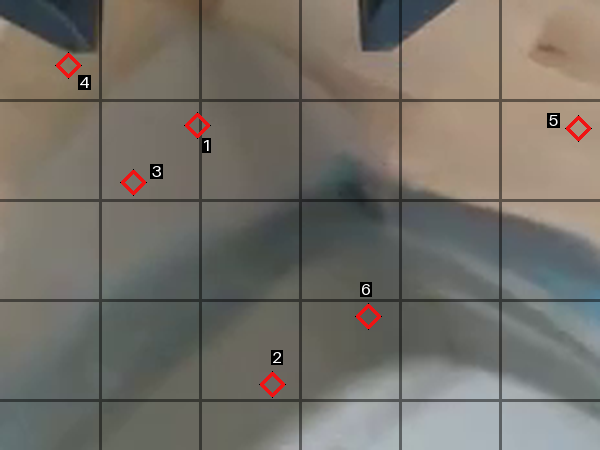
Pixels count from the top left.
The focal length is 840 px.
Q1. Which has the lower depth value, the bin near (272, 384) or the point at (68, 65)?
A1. the bin near (272, 384)

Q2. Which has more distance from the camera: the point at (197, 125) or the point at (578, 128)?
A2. the point at (578, 128)

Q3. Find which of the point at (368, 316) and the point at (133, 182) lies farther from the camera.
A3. the point at (133, 182)

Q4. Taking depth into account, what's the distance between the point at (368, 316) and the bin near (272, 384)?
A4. 2.3 centimeters

